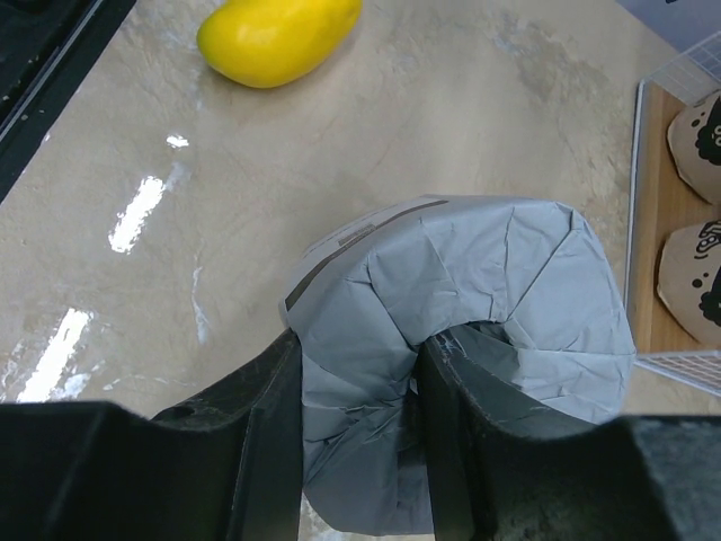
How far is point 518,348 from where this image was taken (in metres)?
0.12

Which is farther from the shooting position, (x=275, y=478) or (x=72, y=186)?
(x=72, y=186)

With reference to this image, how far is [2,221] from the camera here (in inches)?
9.08

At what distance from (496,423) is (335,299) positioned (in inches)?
2.35

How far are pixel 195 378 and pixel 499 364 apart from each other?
0.617 ft

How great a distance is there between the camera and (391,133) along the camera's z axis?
33.4 centimetres

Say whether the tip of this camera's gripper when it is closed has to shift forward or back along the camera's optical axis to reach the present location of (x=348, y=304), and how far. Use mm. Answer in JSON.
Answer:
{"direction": "back", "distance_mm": 35}

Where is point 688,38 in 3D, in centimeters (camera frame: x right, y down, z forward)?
(37.6, -28.1, 51.6)

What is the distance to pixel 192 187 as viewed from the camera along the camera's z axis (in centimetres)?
27.1

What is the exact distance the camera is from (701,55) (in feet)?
1.64

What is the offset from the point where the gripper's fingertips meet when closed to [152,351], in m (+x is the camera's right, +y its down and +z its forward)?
(-0.120, 0.023, 0.097)

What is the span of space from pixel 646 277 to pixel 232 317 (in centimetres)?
35.5

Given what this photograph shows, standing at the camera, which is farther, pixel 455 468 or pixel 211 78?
pixel 211 78

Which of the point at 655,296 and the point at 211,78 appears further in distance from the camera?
the point at 655,296

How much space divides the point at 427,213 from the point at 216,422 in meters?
0.08

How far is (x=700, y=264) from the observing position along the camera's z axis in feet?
1.18

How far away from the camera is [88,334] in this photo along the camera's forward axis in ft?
0.77

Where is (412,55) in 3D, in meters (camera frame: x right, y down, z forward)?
(0.035, -0.179, 0.356)

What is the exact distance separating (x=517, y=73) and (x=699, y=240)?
0.696 feet

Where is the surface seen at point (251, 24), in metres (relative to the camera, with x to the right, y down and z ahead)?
(-0.068, -0.147, 0.255)

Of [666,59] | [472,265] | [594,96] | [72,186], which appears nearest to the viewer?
[472,265]

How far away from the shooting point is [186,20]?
289 mm

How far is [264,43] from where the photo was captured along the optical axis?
25.9cm

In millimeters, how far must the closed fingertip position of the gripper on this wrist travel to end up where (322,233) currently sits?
159

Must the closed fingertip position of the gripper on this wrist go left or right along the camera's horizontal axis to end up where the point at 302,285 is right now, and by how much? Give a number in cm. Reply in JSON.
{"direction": "left", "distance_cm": 1.9}

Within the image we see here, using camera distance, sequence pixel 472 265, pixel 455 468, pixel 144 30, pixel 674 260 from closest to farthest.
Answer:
pixel 455 468, pixel 472 265, pixel 144 30, pixel 674 260

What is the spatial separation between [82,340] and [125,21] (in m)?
0.20
